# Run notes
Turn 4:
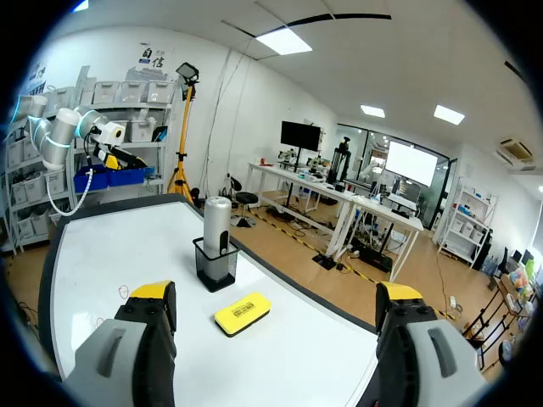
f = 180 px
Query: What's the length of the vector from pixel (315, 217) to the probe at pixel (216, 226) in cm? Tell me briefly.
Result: Around 288 cm, point to point.
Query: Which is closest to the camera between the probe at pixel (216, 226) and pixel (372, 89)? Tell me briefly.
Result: That would be the probe at pixel (216, 226).
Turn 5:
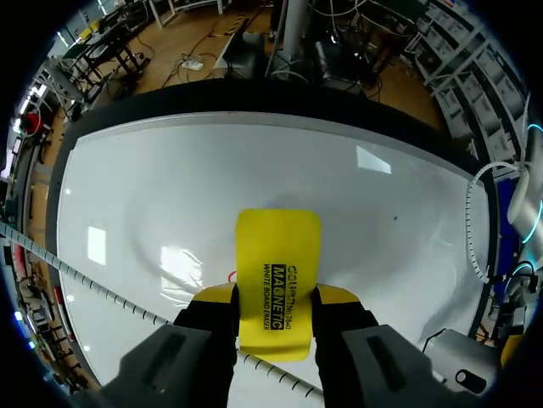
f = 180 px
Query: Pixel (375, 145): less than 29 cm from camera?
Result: yep
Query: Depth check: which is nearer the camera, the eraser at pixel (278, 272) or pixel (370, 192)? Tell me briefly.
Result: The eraser at pixel (278, 272), by the look of it.
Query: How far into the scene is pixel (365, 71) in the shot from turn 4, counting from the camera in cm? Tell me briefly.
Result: It's 198 cm away.
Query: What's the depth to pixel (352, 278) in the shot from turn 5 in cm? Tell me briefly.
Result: 15 cm or so.
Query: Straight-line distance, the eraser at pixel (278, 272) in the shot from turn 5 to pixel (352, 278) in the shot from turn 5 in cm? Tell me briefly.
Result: Somewhere around 9 cm.
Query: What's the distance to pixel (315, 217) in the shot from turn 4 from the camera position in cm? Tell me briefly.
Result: 308 cm.
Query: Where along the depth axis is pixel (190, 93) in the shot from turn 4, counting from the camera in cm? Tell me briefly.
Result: Its depth is about 139 cm.
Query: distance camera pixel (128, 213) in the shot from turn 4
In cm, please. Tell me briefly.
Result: Roughly 52 cm from the viewpoint.
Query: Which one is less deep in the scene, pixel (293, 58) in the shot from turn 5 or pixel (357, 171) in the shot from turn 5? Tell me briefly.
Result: That would be pixel (357, 171) in the shot from turn 5.
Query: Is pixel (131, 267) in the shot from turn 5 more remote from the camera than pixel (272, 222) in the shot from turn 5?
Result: yep
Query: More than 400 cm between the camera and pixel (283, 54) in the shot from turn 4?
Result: nope
